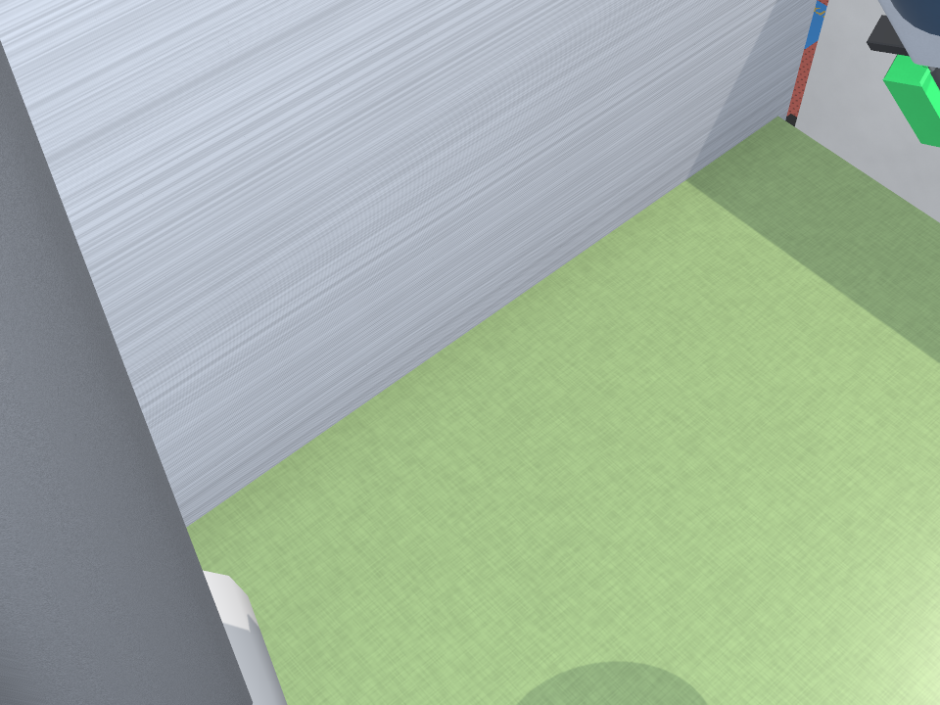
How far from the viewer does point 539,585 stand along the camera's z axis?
2.413ft

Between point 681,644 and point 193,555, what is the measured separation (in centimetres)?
38.2

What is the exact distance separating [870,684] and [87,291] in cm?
53.7

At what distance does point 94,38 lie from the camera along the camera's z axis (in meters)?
0.50

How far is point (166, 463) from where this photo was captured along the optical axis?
704 millimetres

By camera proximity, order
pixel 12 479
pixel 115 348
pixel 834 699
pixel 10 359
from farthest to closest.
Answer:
pixel 834 699
pixel 115 348
pixel 12 479
pixel 10 359

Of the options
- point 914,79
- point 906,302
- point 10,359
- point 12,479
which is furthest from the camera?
point 906,302

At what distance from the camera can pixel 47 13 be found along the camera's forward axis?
1.567 feet

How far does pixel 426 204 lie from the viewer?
2.373ft

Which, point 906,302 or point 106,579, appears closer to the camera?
point 106,579

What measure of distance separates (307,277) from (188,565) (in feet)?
1.02

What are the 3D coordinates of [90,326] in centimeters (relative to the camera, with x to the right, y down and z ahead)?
(-8.7, -0.6, 30.0)

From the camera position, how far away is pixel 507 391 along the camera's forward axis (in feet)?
2.68

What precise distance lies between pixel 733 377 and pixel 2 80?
0.63 metres

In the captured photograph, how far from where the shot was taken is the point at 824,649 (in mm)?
713

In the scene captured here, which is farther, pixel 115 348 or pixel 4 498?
pixel 115 348

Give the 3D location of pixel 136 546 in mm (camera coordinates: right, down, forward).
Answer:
(-89, 52, 351)

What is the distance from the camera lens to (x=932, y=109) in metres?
0.47

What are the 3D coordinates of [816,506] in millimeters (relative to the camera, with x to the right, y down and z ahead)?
(202, 90, 768)

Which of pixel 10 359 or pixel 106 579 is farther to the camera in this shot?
pixel 106 579

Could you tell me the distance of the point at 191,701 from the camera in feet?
1.39

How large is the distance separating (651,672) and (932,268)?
0.36 meters

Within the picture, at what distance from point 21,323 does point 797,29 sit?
745 mm
